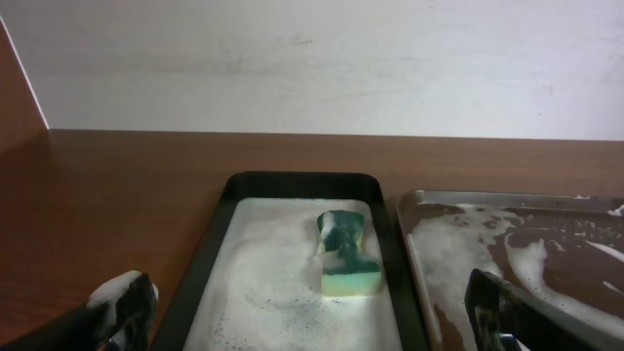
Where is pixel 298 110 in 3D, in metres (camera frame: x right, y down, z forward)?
(-0.025, -0.125, 0.604)

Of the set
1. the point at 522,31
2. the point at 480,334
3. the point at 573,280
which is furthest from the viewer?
the point at 522,31

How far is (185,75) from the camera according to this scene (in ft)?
1.89

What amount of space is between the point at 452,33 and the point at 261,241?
46.0cm

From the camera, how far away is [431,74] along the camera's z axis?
22.08 inches

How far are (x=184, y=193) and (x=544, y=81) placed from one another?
2.084 ft

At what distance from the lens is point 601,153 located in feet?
1.82

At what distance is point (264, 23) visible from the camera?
20.86 inches

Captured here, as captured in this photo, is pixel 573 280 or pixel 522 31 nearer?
pixel 573 280

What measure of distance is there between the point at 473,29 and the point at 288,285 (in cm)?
50.4

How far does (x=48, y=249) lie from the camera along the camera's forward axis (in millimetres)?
348

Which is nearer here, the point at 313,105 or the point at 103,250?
the point at 103,250

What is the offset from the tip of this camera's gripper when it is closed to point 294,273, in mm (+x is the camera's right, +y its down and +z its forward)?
(-16, 64, 221)

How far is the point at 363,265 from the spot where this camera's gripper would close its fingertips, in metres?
0.20

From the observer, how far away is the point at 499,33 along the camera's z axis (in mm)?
523

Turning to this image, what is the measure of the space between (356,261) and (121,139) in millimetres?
528

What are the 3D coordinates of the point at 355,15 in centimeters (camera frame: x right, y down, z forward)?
(7.1, -26.5, 51.8)

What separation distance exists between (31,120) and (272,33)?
49.8 centimetres

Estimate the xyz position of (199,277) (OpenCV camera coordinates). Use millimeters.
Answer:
(-106, 95, 296)

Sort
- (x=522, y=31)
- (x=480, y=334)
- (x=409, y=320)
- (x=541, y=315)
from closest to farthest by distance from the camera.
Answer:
(x=541, y=315) → (x=480, y=334) → (x=409, y=320) → (x=522, y=31)

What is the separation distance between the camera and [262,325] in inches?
10.55

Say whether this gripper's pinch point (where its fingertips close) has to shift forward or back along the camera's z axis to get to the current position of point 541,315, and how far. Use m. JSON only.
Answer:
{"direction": "back", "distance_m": 0.028}

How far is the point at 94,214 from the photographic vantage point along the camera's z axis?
0.40 meters

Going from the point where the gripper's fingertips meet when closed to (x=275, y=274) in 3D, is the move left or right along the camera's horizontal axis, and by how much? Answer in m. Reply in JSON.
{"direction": "left", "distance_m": 0.036}

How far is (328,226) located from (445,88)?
0.39 meters

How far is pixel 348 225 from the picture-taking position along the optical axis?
0.33 meters

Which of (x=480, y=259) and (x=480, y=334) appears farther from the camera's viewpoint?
(x=480, y=259)
